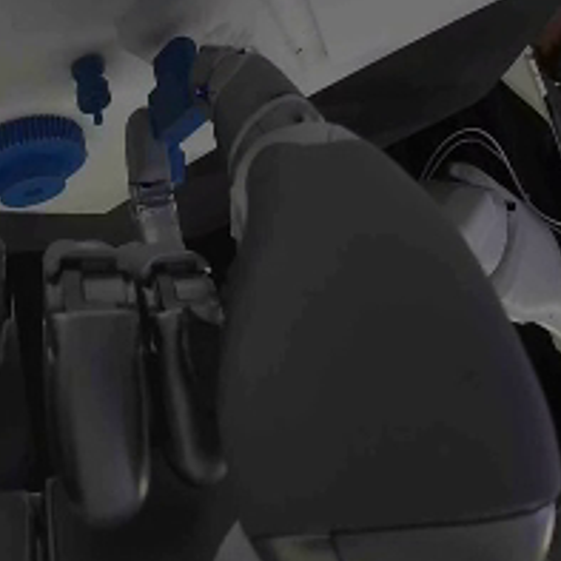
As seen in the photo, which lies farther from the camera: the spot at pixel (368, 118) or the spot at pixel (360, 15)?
the spot at pixel (368, 118)

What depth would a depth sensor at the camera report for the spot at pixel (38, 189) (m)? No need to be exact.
0.17 m

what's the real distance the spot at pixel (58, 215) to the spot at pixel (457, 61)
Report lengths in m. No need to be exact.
0.40 m

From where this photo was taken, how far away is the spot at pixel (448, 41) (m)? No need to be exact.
0.27 m

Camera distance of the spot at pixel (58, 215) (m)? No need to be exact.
0.30 m

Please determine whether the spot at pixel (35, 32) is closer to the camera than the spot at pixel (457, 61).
yes

